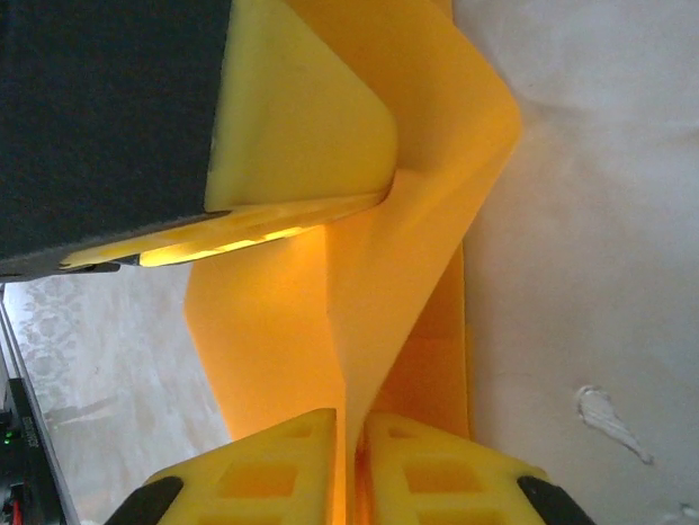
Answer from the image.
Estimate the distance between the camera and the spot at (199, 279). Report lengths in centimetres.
15.4
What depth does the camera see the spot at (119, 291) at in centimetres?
23.6
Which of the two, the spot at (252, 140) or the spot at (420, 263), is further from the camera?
spot at (420, 263)
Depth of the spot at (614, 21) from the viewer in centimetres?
7.3
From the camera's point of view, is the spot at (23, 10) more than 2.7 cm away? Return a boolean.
True
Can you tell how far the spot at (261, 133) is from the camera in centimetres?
6.5
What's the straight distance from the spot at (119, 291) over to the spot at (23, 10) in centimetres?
20.1
